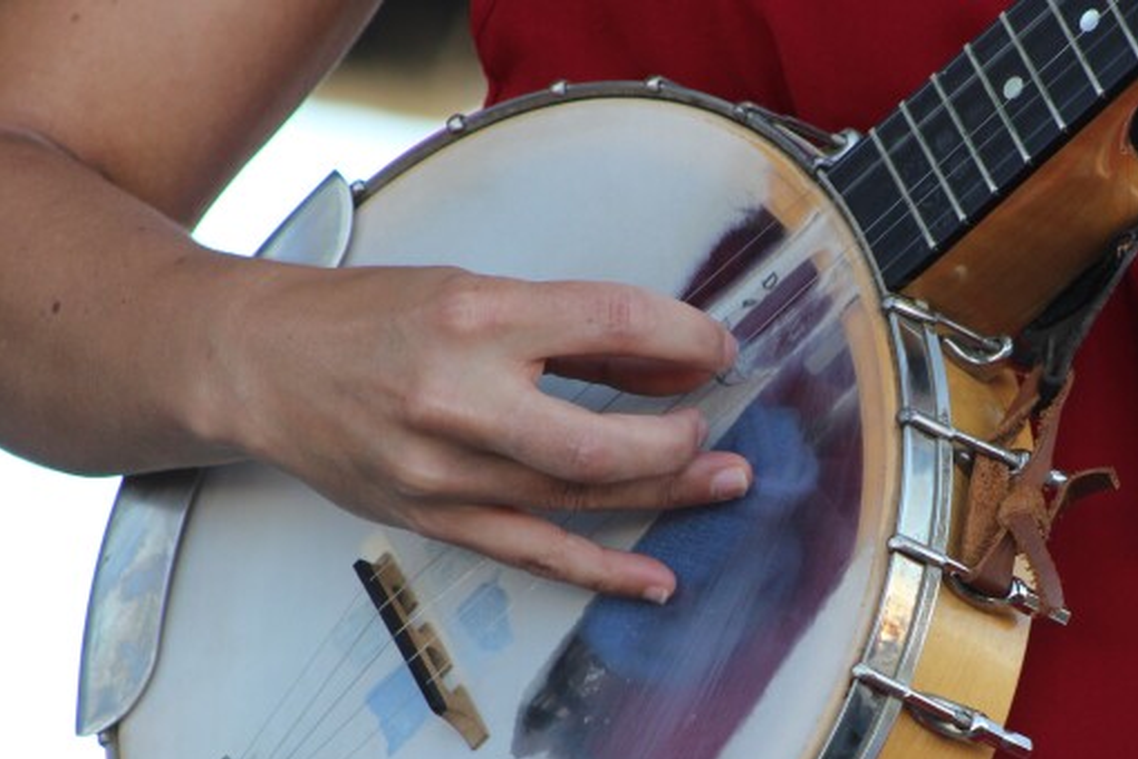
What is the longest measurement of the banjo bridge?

2.8 inches

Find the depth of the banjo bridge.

43.6 inches

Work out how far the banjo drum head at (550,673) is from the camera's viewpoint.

42.1 inches

